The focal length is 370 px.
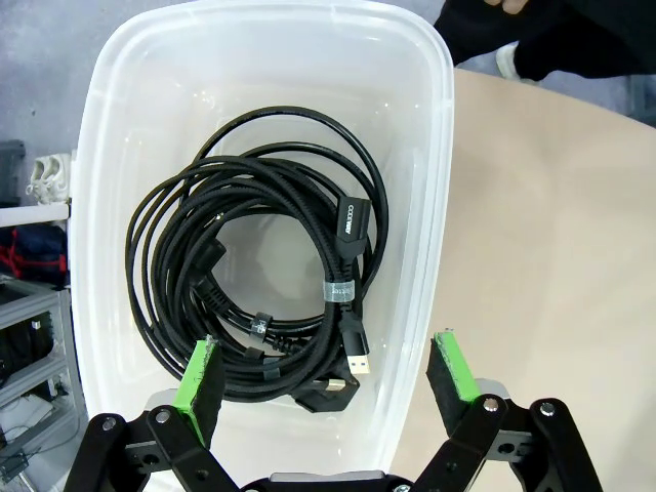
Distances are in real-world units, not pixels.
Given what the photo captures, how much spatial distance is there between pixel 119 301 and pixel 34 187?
1.524 meters

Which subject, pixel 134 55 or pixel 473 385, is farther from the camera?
pixel 134 55

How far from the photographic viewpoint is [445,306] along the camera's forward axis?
291mm

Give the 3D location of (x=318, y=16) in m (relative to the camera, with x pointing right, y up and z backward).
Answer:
(-0.005, 0.123, -0.168)

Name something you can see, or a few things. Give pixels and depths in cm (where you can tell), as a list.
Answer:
- cables [269, 269]
- bin [425, 309]: 18.3 cm
- tabletop [554, 288]: 27.7 cm

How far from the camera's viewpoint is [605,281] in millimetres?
269

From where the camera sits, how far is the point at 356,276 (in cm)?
23.0

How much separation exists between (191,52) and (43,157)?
152.8cm

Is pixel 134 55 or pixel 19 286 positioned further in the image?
pixel 19 286

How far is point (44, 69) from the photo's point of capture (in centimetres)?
123.9

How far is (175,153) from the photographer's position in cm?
27.9

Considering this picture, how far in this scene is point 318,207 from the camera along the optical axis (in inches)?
8.87

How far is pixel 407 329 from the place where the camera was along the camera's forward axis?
0.610 ft

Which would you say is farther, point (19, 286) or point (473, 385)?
point (19, 286)

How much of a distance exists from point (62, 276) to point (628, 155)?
1.672 meters

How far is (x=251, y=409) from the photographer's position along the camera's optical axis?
0.323 m

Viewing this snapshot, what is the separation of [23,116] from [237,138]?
183.5 centimetres

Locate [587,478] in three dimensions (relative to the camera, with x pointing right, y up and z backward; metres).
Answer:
(0.064, -0.056, -0.063)
